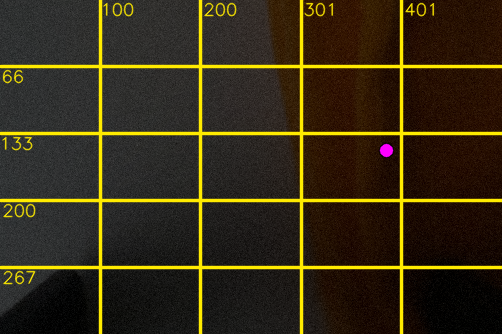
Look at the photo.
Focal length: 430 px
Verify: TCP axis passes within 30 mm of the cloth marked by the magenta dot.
Nope
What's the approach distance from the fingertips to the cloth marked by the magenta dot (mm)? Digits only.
8
